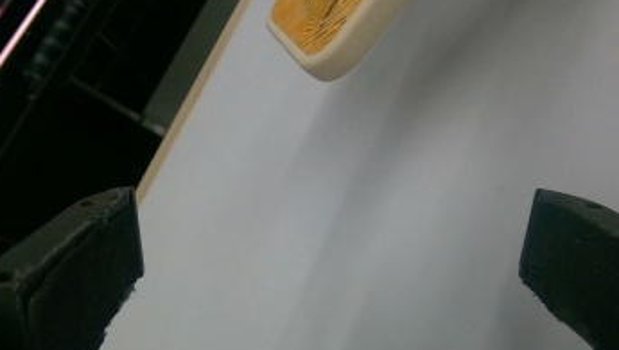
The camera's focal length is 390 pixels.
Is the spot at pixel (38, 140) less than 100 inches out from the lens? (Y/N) Y
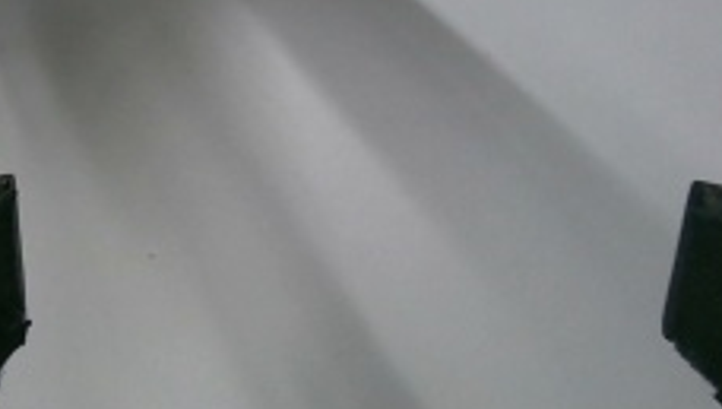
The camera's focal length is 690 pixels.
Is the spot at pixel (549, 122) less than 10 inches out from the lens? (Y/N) Y
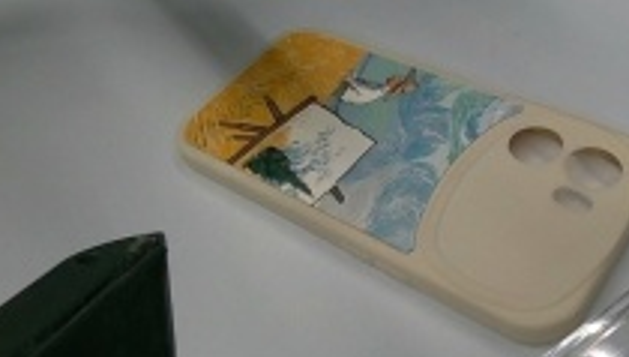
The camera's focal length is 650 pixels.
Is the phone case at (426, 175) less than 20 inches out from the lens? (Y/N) Y
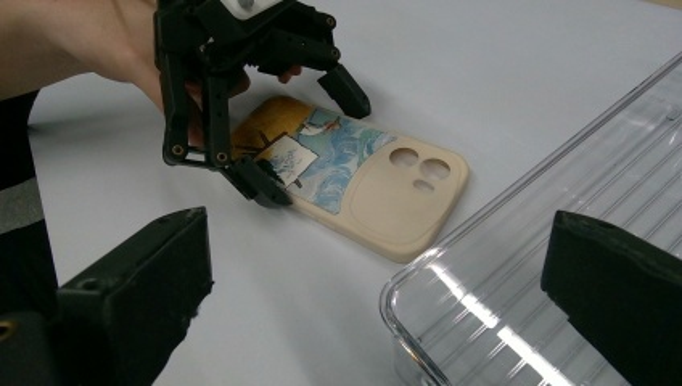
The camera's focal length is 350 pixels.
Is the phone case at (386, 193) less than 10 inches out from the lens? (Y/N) Y
